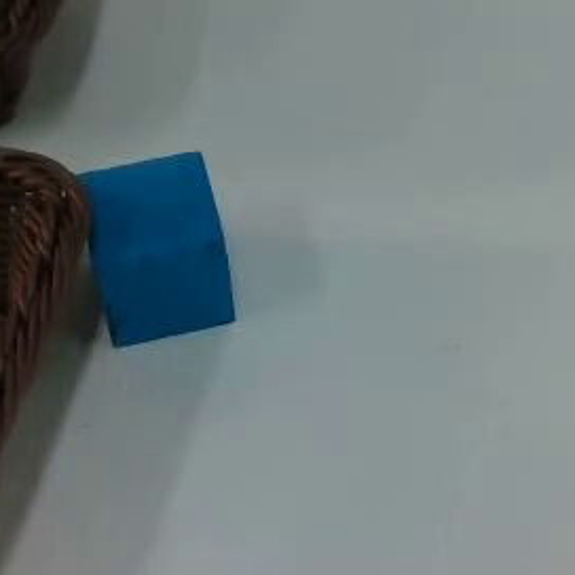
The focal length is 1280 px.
Wider than 7.7cm? I mean the blue cube. True or false?
false
Please tell me the depth of the blue cube as seen from the camera.
46.6cm or so.
